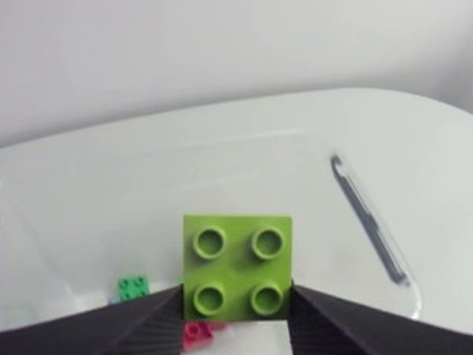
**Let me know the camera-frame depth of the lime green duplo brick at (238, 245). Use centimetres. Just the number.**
10.1

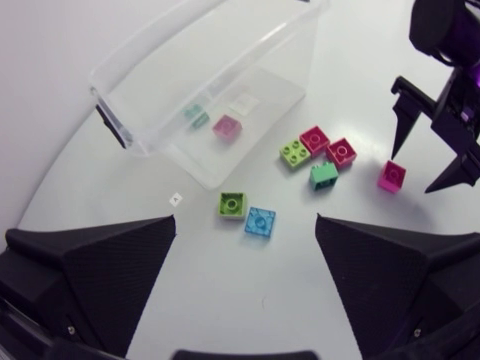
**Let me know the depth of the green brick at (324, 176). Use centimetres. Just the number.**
26.4

